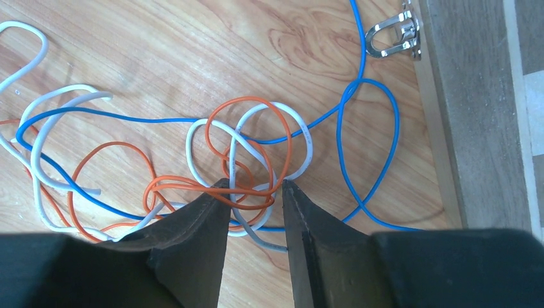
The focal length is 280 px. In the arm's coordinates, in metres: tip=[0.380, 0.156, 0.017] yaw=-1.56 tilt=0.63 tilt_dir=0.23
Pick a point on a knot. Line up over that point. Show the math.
Knot: pixel (247, 163)
Going straight down, the gripper lands at: (259, 183)
Error right in the image ≈ -0.007 m
Error up in the image ≈ 0.010 m
Image right, in the arm's axes = (cos(yaw), sin(yaw)) = (cos(-1.56), sin(-1.56)) = (0.011, -1.000)
Image up, in the arm's axes = (-sin(yaw), cos(yaw)) = (1.000, 0.011)
Move = error right * image right + error up * image up = -0.007 * (0.011, -1.000) + 0.010 * (1.000, 0.011) = (0.010, 0.007) m
Target = tip + move = (0.380, 0.156) + (0.010, 0.007) = (0.390, 0.163) m
Distance to move = sqrt(0.010^2 + 0.007^2) = 0.012 m
Lined up before moving (within 0.02 m)? 0.012 < 0.02, so yes
